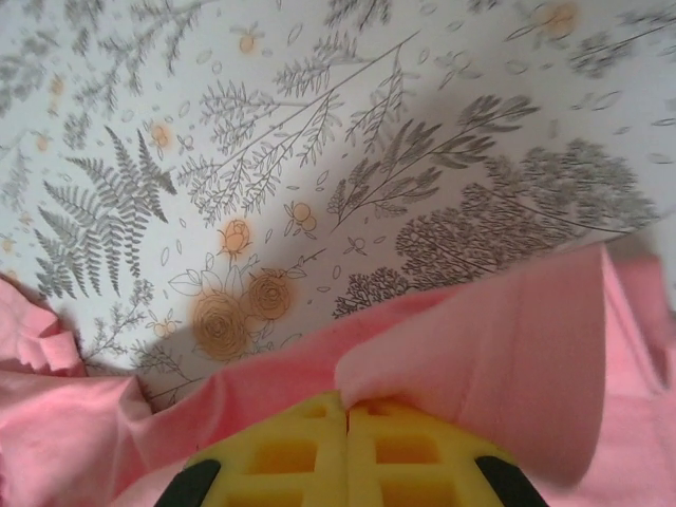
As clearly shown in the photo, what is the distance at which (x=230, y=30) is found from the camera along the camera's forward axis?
0.227 meters

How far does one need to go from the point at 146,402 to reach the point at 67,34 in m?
0.251

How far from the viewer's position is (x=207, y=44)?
233 millimetres

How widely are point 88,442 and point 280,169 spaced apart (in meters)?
0.243

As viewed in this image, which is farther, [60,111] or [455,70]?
[60,111]

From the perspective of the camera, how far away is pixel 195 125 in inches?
9.52

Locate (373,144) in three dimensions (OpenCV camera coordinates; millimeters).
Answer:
(16, -54, 206)

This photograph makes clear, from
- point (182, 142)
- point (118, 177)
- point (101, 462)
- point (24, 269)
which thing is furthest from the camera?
point (24, 269)

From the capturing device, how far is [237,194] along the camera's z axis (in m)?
0.237

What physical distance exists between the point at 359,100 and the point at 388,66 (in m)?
0.021

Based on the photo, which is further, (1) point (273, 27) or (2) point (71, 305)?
(2) point (71, 305)

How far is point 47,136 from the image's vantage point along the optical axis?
28.7cm

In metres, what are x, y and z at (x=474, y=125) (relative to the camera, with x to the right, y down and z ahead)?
(0.061, -0.059, 0.188)

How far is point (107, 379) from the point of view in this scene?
27.8 centimetres

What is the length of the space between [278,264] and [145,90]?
138 millimetres

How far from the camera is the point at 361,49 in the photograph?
20.3 centimetres

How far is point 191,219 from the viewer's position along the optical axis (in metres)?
0.250
